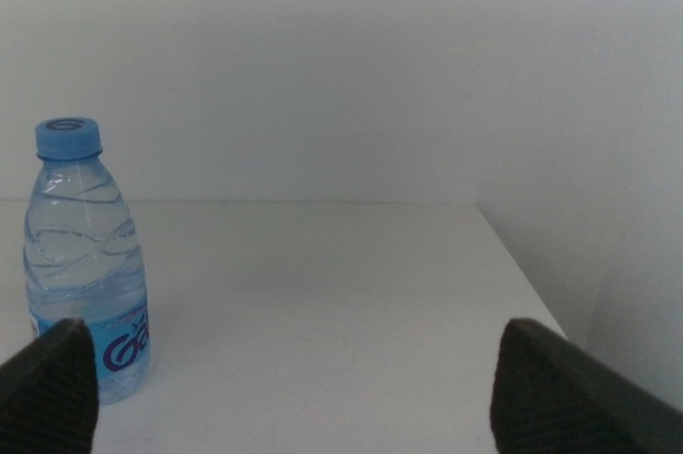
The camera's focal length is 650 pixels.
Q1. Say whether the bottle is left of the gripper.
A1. Yep.

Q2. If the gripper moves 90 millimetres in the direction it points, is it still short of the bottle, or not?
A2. Yep.

